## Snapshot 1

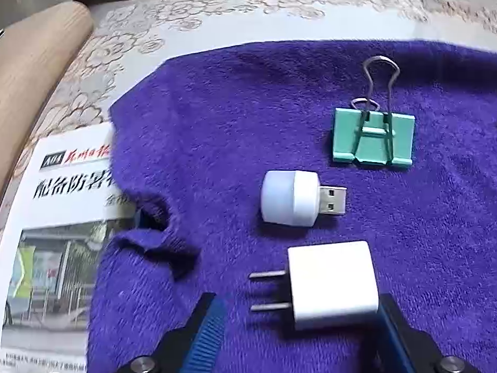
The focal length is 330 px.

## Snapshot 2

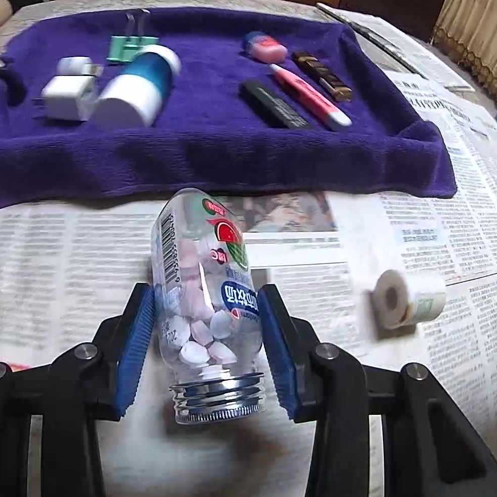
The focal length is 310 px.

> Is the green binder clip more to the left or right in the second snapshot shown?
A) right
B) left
B) left
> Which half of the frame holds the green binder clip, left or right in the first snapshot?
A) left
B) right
B) right
